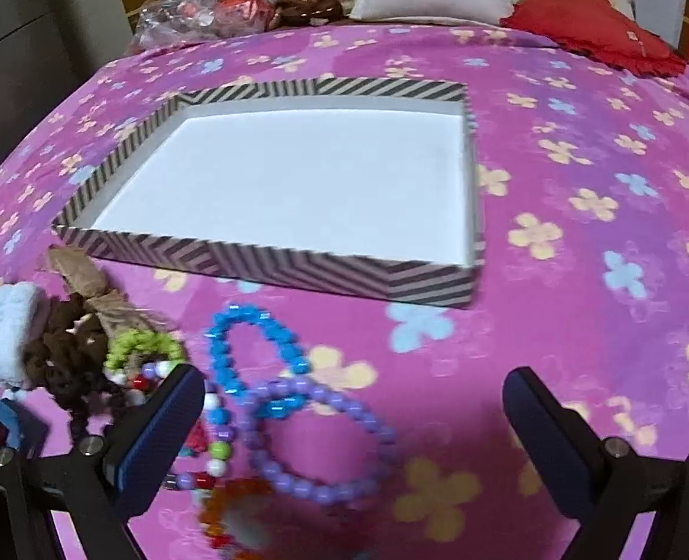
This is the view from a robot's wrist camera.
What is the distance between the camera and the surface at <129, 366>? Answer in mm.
178 mm
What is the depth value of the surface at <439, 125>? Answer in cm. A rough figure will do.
31 cm
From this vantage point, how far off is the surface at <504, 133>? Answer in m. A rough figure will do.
0.30 m
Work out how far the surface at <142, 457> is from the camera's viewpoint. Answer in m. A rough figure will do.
0.07 m
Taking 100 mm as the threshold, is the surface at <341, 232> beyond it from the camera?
Yes
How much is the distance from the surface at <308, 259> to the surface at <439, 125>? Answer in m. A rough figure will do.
0.21 m
